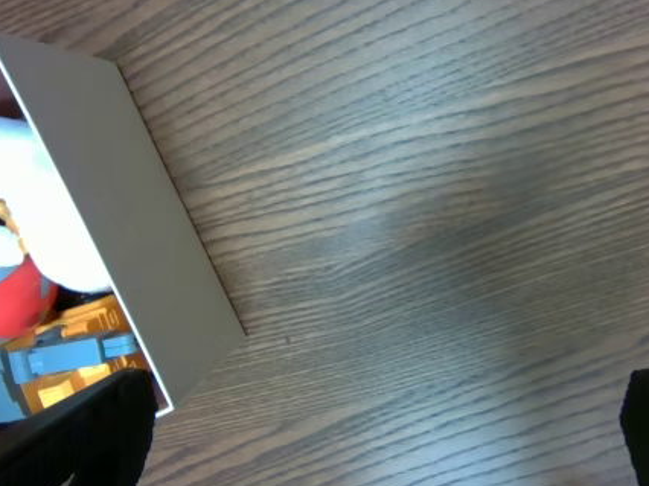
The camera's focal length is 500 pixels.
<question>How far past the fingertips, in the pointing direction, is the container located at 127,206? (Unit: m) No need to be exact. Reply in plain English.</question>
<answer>Along where the gripper points, the separation between its tips and the container located at 127,206 is 0.16 m.</answer>
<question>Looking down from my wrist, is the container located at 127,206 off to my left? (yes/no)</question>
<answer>Yes</answer>
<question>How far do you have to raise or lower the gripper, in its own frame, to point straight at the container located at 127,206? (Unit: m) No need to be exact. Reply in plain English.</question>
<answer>The gripper's vertical error to the container located at 127,206, expressed in its own frame, is 0.03 m down.</answer>
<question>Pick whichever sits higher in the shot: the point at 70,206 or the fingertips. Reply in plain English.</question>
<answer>In the shot, the point at 70,206 appears higher than the fingertips.</answer>
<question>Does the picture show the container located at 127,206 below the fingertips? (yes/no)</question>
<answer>No.</answer>
